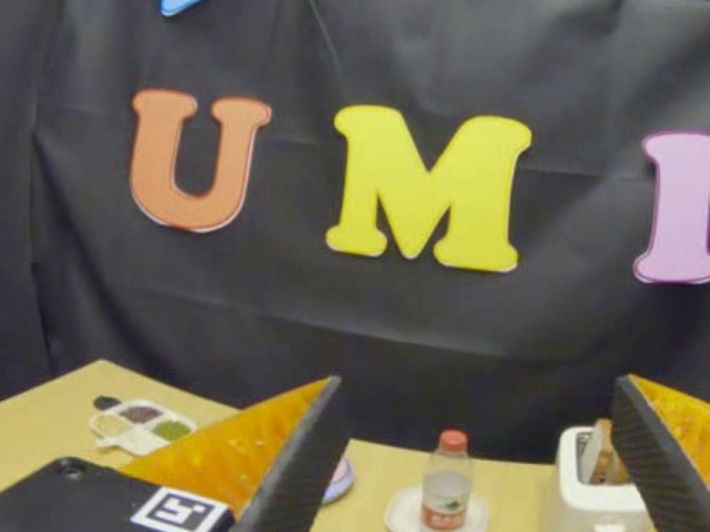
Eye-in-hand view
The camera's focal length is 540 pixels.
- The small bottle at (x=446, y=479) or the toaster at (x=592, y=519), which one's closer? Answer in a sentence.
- Of the small bottle at (x=446, y=479) and the toaster at (x=592, y=519), the one nearer the lens is the toaster.
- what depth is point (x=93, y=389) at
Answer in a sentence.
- The depth of point (x=93, y=389) is 0.952 m.
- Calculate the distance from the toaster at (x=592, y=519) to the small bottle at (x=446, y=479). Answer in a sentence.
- The straight-line distance between the toaster at (x=592, y=519) and the small bottle at (x=446, y=479) is 0.177 m.
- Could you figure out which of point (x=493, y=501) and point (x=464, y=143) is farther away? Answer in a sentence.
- Out of point (x=493, y=501) and point (x=464, y=143), the one further from the camera is point (x=464, y=143).
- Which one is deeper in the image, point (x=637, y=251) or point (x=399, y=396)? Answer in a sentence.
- For point (x=399, y=396) versus point (x=637, y=251), the deeper object is point (x=399, y=396).
